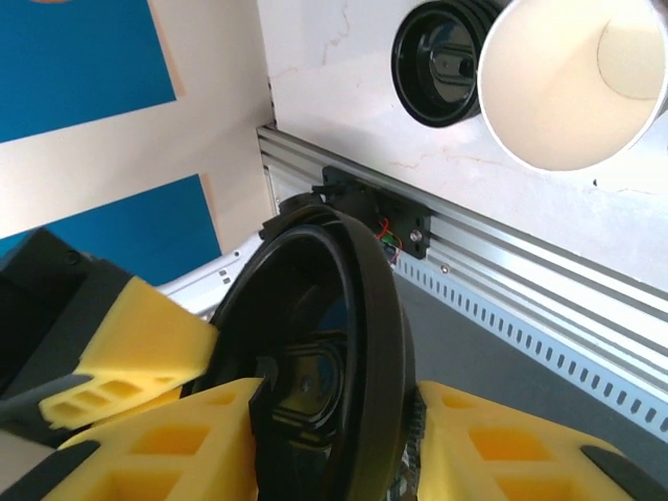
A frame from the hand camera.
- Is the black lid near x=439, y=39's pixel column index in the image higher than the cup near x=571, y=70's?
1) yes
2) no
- 2
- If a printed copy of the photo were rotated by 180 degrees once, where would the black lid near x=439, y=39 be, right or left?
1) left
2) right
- 1
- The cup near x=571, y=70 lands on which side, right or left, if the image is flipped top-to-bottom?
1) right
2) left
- 1
